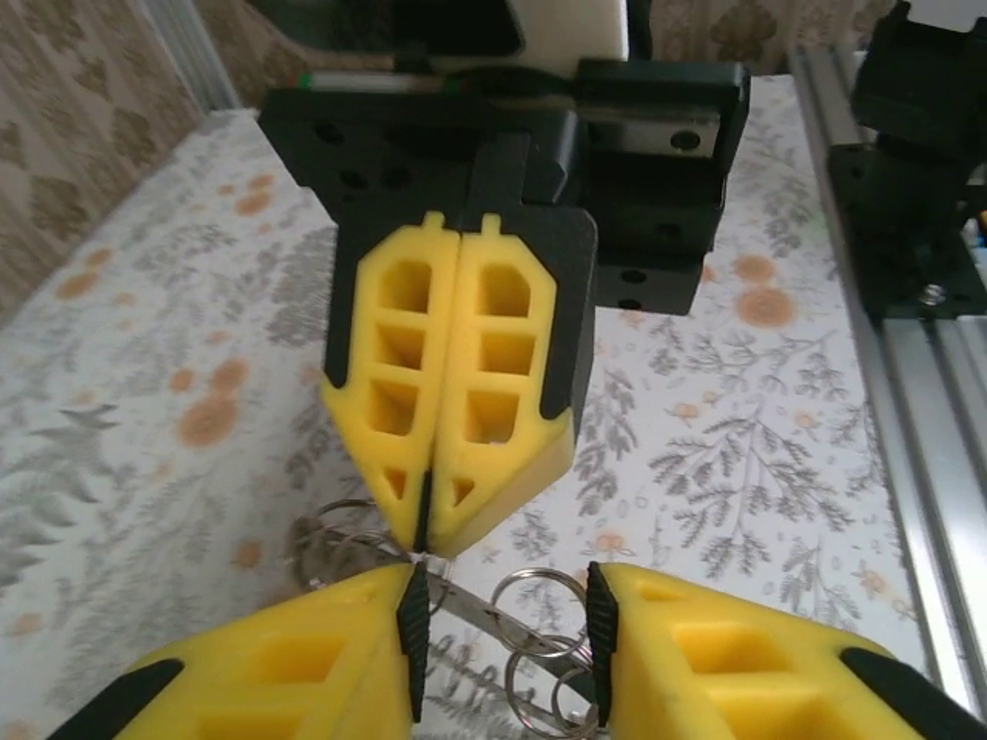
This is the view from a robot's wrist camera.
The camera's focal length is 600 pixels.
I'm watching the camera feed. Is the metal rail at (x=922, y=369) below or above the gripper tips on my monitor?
Above.
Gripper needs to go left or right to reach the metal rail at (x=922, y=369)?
Right.
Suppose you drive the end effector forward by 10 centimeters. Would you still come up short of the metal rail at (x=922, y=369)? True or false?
True.
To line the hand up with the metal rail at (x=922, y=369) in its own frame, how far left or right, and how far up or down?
Right 25.7 centimeters; down 8.6 centimeters.
